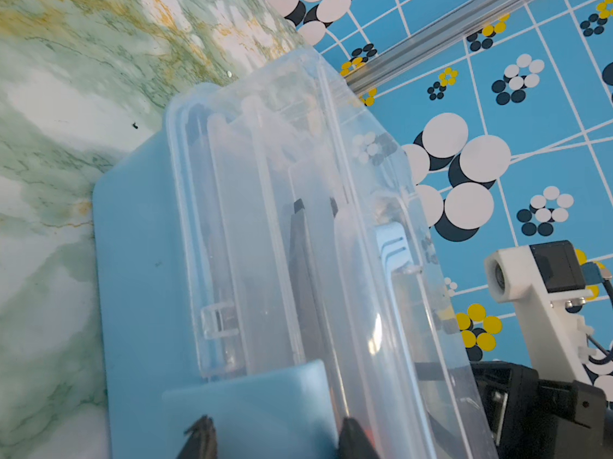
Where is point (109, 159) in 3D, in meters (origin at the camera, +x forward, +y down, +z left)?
(0.190, -0.036, 0.107)

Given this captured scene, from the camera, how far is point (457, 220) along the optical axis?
0.678m

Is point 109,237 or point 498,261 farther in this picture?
point 498,261

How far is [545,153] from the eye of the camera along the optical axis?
0.625 metres

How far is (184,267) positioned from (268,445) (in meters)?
0.062

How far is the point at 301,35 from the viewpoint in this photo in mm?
589

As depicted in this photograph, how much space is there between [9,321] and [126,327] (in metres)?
0.042

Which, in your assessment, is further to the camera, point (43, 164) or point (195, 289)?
point (43, 164)

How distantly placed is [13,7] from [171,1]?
142 mm

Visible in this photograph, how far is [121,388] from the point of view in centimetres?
14.6

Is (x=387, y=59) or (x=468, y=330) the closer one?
(x=468, y=330)

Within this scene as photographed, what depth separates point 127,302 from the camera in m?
0.149

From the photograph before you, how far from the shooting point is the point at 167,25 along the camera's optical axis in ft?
0.887

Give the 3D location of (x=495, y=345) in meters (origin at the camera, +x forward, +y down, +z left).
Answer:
(0.642, 0.181, -0.312)

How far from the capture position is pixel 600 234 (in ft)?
1.928

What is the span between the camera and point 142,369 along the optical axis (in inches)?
5.46

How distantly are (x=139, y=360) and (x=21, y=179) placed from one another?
0.294 feet

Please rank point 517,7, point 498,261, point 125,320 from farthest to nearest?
point 517,7 → point 498,261 → point 125,320

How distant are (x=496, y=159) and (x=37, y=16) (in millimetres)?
663

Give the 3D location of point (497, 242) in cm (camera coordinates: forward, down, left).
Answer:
(64.9, 2.0, -31.7)

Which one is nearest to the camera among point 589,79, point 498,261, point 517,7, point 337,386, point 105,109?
point 337,386

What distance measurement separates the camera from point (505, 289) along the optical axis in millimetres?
254

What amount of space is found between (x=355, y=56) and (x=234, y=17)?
0.380m
